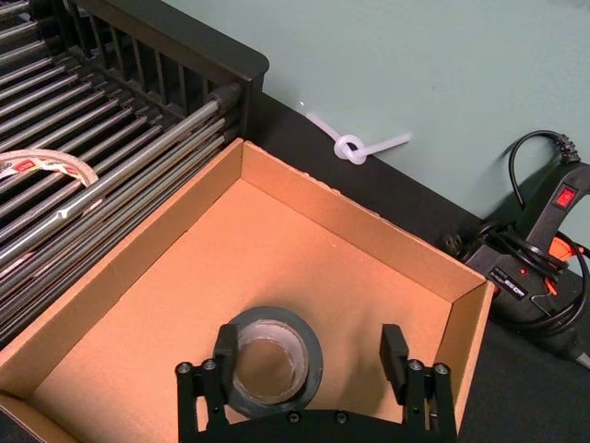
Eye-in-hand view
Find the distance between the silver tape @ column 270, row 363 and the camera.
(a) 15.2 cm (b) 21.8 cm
b
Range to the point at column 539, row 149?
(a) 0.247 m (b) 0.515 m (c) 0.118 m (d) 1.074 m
a
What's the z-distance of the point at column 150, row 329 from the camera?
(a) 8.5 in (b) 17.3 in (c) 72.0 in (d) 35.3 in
a
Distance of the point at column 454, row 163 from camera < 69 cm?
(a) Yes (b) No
a
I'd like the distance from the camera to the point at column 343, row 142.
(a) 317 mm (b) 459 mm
a
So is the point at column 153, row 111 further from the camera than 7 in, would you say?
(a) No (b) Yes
b
